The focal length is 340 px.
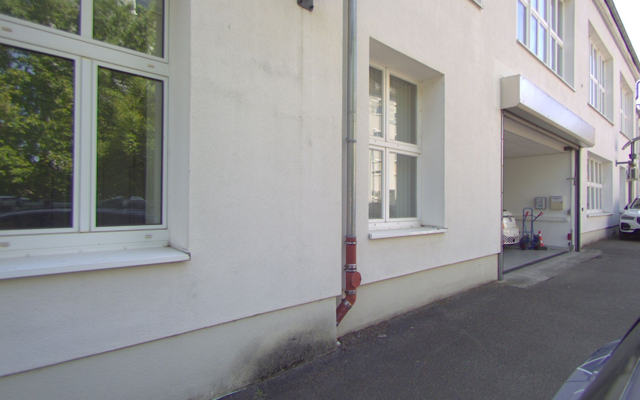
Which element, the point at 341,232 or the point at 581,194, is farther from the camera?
the point at 581,194

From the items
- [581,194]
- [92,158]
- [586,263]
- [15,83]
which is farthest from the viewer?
[581,194]

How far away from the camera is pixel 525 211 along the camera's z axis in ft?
37.5

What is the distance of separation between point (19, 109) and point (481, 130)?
7.89 meters

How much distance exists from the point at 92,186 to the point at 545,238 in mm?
12679

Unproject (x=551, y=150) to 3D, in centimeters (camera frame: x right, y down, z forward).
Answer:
(745, -154, 1120)

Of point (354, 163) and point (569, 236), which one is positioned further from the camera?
point (569, 236)

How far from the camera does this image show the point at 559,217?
11.2 meters

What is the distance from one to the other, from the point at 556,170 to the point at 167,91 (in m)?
12.4

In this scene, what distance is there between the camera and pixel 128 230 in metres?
2.55

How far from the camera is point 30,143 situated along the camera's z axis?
5772 millimetres

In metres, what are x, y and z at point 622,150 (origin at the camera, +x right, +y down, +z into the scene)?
(13.79, -2.15, 15.87)

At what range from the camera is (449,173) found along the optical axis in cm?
528

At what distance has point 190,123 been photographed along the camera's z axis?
248cm

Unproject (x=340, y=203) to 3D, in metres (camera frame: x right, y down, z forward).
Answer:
(0.22, 0.04, 3.72)

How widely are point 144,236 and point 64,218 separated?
4.77 metres

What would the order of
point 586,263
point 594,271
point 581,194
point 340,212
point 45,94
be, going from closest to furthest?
1. point 340,212
2. point 45,94
3. point 594,271
4. point 586,263
5. point 581,194

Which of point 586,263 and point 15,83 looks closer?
point 15,83

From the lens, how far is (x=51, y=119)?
235 inches

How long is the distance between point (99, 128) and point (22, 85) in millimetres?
4233

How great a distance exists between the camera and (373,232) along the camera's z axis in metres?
4.37

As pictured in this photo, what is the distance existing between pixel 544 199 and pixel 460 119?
7937 mm

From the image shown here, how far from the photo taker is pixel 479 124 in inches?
235
